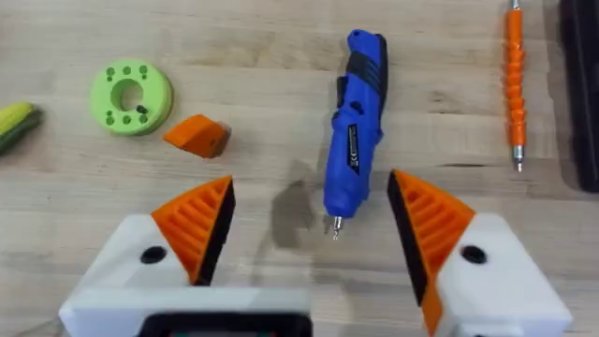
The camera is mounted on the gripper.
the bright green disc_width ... 89 mm.
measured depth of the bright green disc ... 384 mm.
